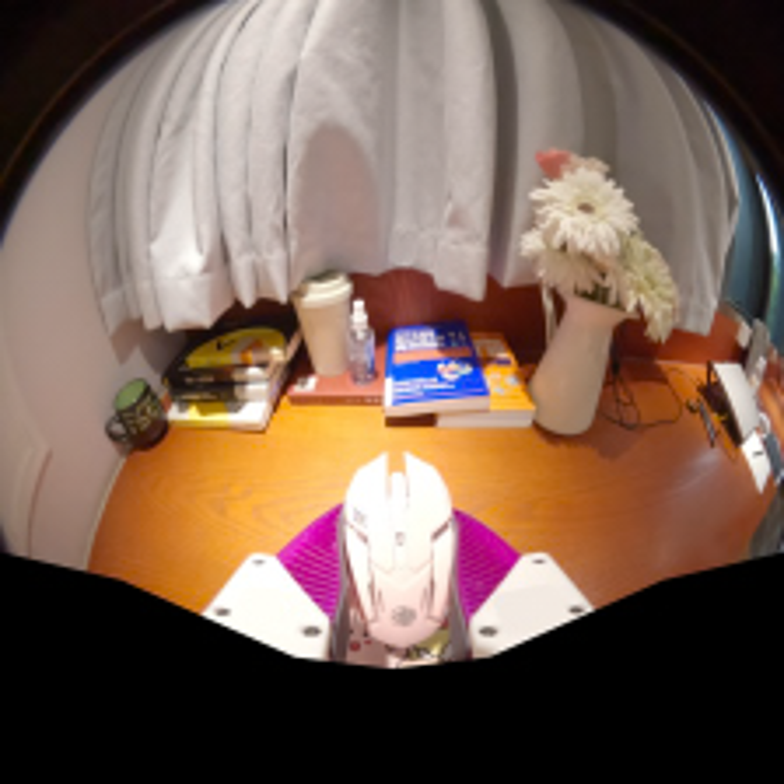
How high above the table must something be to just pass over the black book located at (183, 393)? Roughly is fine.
Its top is 5 cm up.

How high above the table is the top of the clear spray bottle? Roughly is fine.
Its top is 15 cm up.

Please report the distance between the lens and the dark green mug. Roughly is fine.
It's roughly 37 cm from the lens.

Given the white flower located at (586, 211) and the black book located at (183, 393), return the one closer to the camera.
The white flower, by the look of it.

